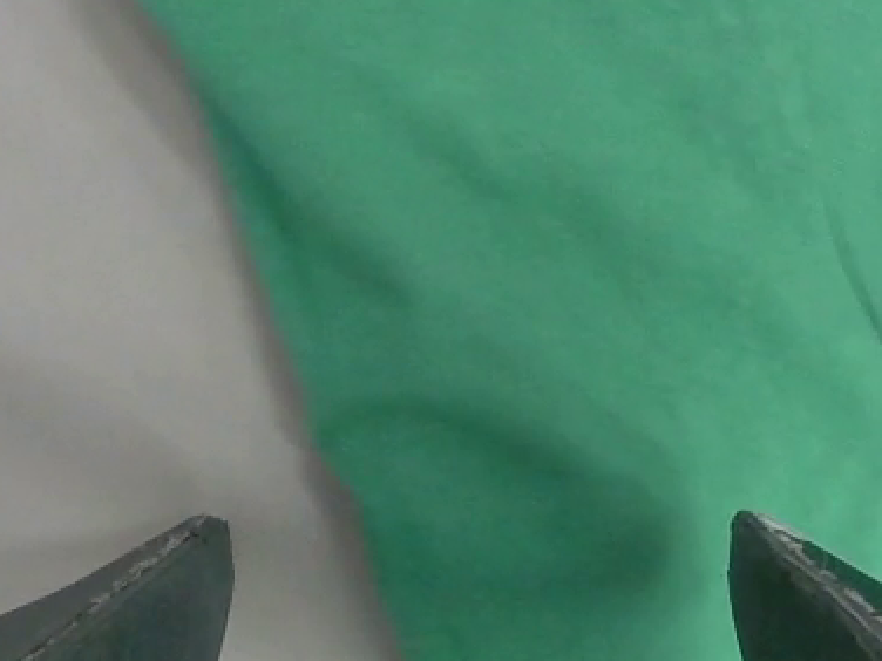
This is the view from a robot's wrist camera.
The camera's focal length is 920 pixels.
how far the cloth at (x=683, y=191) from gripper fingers 7.1 centimeters
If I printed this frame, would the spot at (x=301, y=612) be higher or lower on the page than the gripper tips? lower
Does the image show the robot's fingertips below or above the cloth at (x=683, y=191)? below
